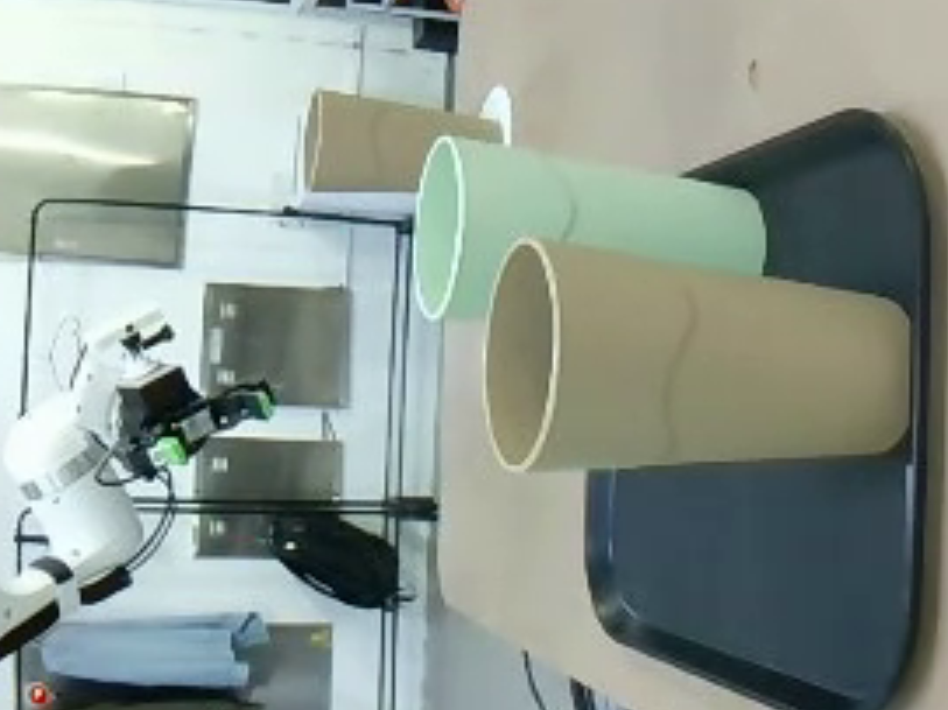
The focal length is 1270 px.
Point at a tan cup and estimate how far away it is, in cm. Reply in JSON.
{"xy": [620, 358], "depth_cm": 43.2}
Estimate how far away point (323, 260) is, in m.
4.283
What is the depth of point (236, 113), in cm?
417.5
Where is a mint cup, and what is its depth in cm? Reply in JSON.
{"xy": [487, 194], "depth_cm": 54.6}
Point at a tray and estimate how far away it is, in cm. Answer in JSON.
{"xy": [778, 578], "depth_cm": 59.3}
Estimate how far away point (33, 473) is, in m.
1.167
